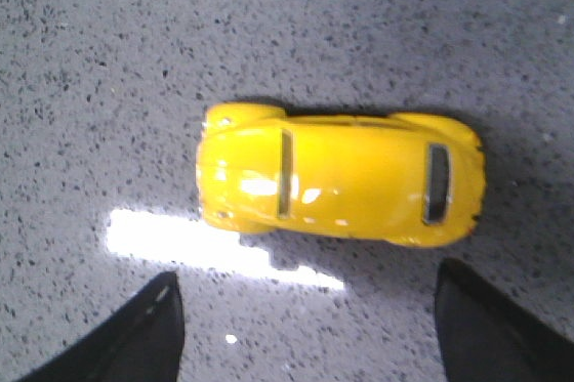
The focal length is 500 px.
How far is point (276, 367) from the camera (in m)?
0.20
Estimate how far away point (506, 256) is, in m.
0.20
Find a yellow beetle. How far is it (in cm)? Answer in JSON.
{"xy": [400, 177], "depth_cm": 16.4}
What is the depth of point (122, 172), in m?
0.21
